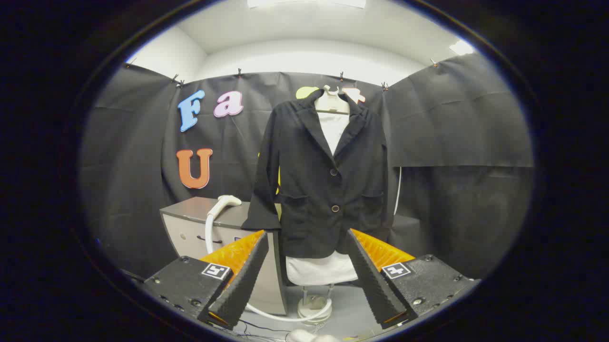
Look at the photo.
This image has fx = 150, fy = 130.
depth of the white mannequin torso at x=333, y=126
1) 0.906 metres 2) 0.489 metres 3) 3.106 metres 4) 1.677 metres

2

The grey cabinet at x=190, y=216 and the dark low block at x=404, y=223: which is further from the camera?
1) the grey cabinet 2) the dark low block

2

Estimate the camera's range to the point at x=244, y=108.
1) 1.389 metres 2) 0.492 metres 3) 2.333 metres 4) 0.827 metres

4

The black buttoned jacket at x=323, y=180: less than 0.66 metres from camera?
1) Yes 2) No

1

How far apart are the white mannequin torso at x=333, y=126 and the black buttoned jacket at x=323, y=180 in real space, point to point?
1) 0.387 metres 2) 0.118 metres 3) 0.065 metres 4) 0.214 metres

4

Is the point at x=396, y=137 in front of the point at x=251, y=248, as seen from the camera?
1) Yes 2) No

2

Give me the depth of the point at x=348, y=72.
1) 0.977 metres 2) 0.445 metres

1

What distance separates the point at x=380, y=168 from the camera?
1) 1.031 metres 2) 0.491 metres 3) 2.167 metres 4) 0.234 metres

2

